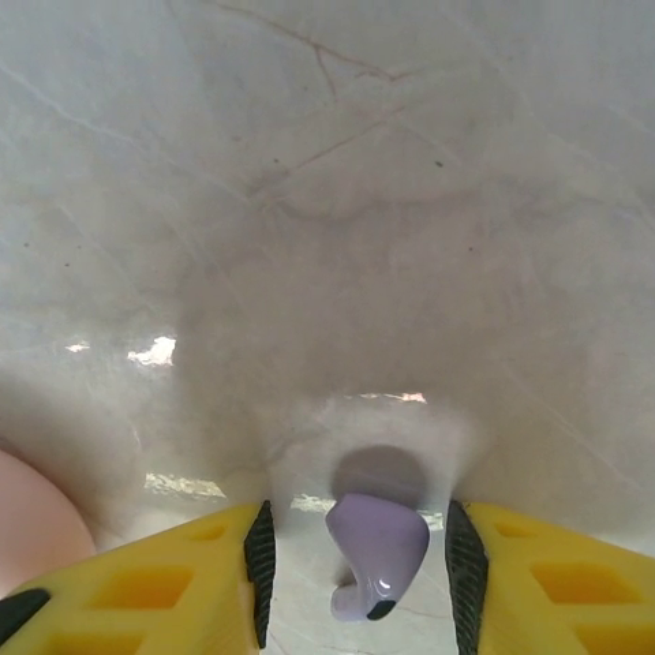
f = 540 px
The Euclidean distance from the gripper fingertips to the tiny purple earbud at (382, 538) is 0.009 m.
